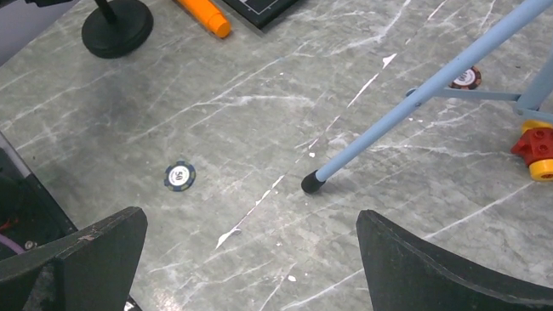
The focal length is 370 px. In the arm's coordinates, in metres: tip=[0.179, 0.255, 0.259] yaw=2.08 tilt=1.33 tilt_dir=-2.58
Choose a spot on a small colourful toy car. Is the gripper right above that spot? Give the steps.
Small colourful toy car: at (552, 148)
Where the gripper would land: (310, 295)
Offset right in the image ≈ 0.246 m
Offset up in the image ≈ 0.126 m
Image right, in the arm's axes = (cos(yaw), sin(yaw)) = (cos(2.08), sin(2.08)) = (-0.487, 0.873)
Image up, in the arm's axes = (-sin(yaw), cos(yaw)) = (-0.873, -0.487)
Move = offset right * image right + offset up * image up = 0.246 * (-0.487, 0.873) + 0.126 * (-0.873, -0.487) = (-0.230, 0.153) m
Target = tip + move = (0.179, 0.255) + (-0.230, 0.153) = (-0.051, 0.408) m
Distance to move = sqrt((-0.230)^2 + 0.153^2) = 0.276 m
Lined up (within 0.02 m)? 0.276 >= 0.02, so no
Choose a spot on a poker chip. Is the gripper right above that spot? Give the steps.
Poker chip: at (179, 179)
Where the gripper would land: (310, 295)
Offset right in the image ≈ -0.150 m
Offset up in the image ≈ 0.138 m
Image right, in the arm's axes = (cos(yaw), sin(yaw)) = (cos(2.08), sin(2.08)) = (-0.487, 0.873)
Image up, in the arm's axes = (-sin(yaw), cos(yaw)) = (-0.873, -0.487)
Move = offset right * image right + offset up * image up = -0.150 * (-0.487, 0.873) + 0.138 * (-0.873, -0.487) = (-0.047, -0.198) m
Target = tip + move = (0.179, 0.255) + (-0.047, -0.198) = (0.132, 0.057) m
Distance to move = sqrt((-0.047)^2 + (-0.198)^2) = 0.204 m
Lined up (within 0.02 m)? 0.204 >= 0.02, so no
